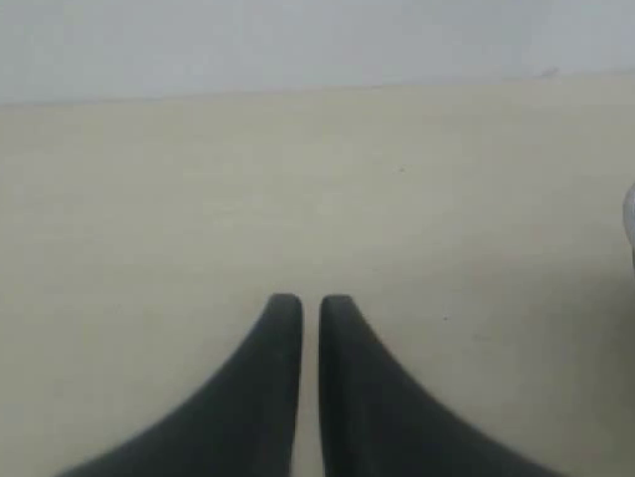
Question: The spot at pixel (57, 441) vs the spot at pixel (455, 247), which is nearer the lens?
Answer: spot at pixel (57, 441)

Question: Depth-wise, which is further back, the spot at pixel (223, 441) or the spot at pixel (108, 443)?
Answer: spot at pixel (108, 443)

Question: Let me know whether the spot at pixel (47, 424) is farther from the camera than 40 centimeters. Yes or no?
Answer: No

